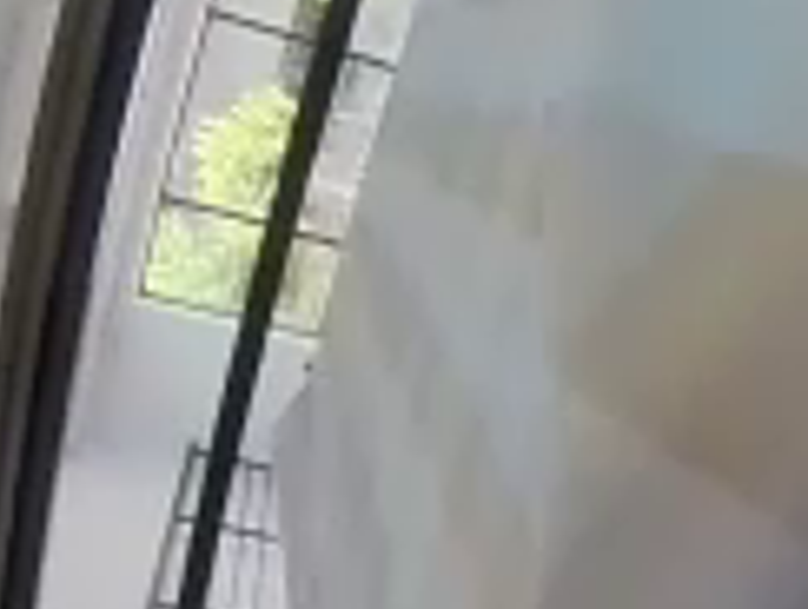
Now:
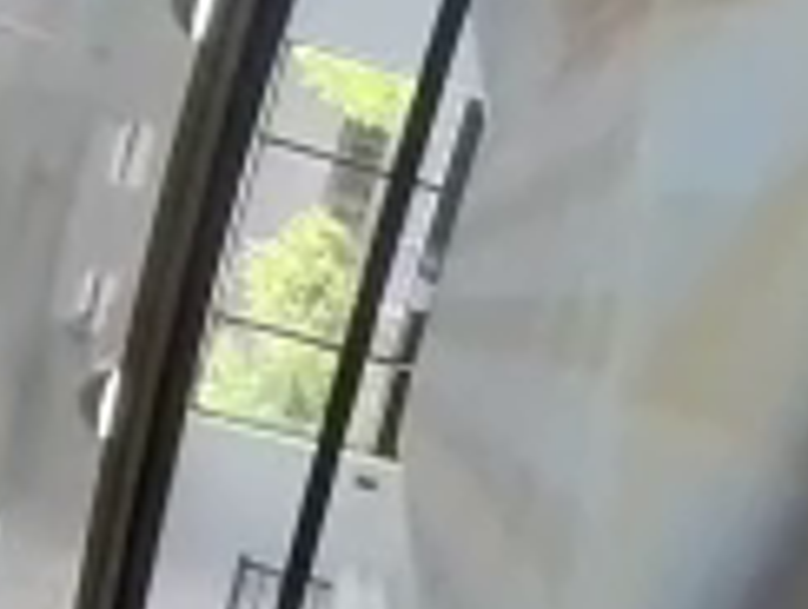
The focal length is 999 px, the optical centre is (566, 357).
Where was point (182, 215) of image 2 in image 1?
[72, 95]
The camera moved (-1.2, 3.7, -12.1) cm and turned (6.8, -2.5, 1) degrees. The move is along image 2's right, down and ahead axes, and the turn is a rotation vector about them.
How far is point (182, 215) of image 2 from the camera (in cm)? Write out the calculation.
In image 1: (72, 95)
Lens distortion: too large to triangulate
Depth ~ 94.9 cm
